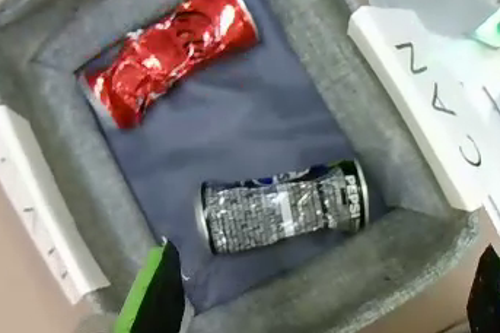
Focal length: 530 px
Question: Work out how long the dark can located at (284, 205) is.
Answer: Around 0.116 metres long.

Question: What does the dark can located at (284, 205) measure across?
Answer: Roughly 0.039 metres.

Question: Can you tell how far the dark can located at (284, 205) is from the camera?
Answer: About 0.341 metres from the camera.

